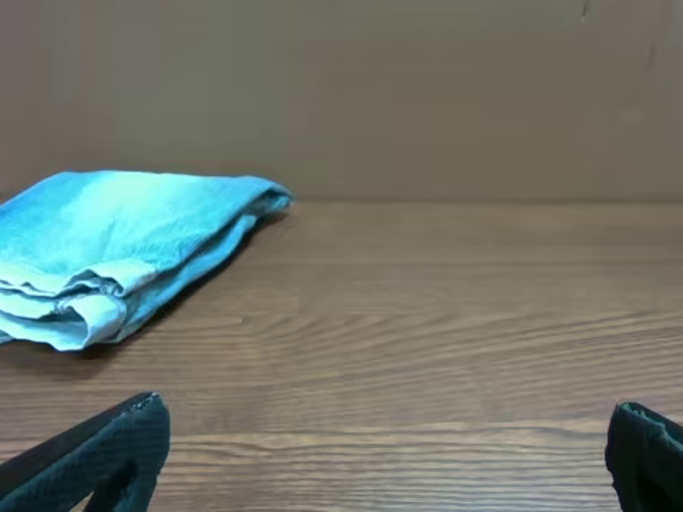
The gripper needs to line up with the denim; what side-to-side move does that take? Reply in plain English. From here, 10.1 inches to the left.
From the tips of the fingers, how far forward along the approach axis is the denim? Reply in plain English. 8.3 inches ahead.
